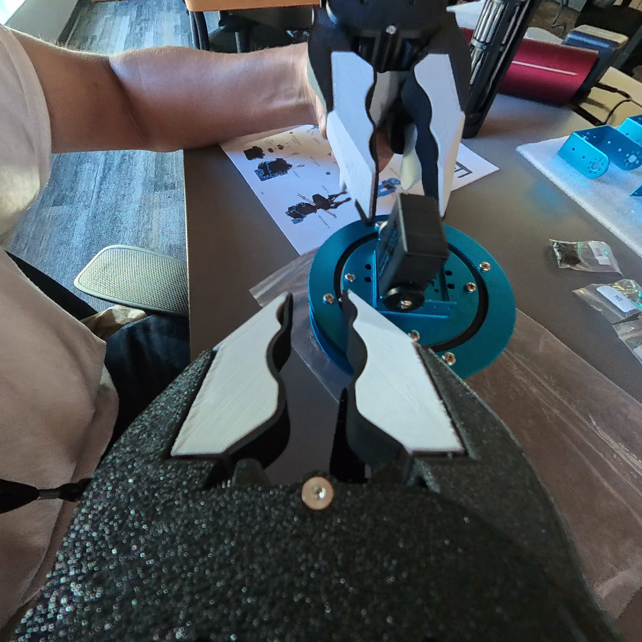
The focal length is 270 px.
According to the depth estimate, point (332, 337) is 145mm from the camera.
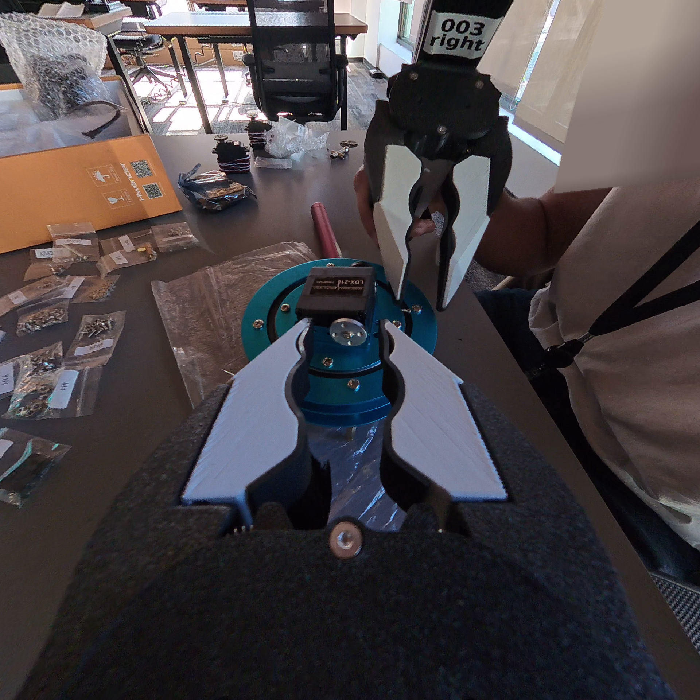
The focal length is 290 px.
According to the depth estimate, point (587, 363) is 352mm from the camera.
